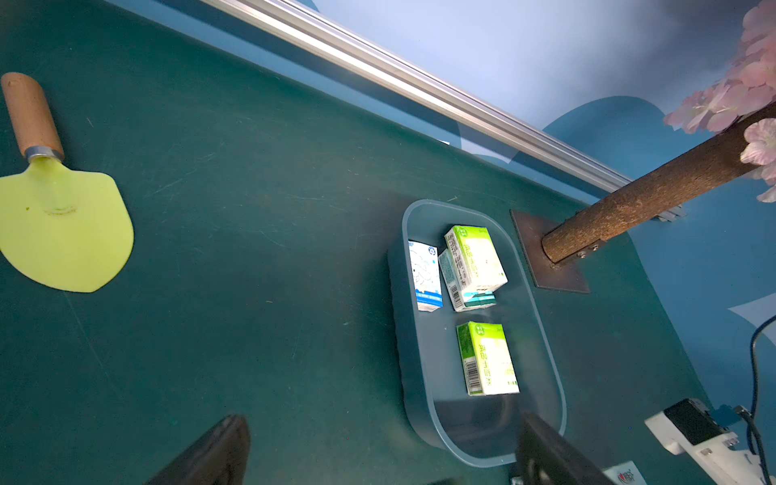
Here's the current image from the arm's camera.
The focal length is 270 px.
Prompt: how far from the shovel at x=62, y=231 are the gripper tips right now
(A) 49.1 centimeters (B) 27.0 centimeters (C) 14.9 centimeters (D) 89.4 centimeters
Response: B

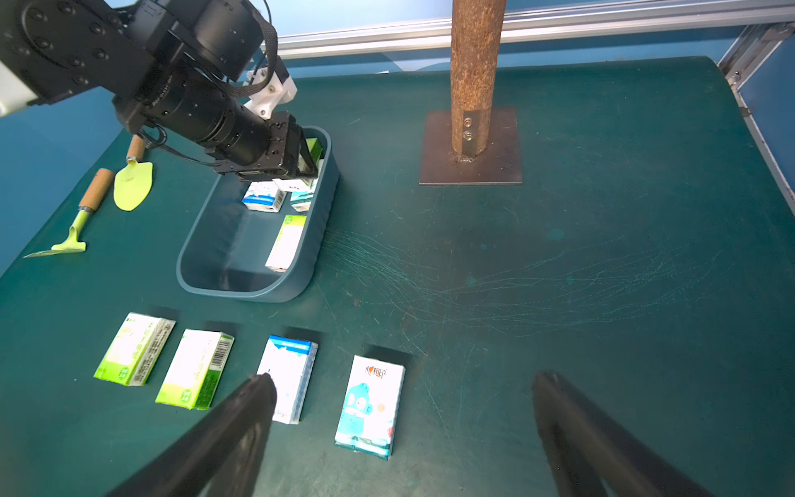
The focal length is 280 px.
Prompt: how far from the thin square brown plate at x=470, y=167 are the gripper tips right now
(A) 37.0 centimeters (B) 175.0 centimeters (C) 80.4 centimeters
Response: A

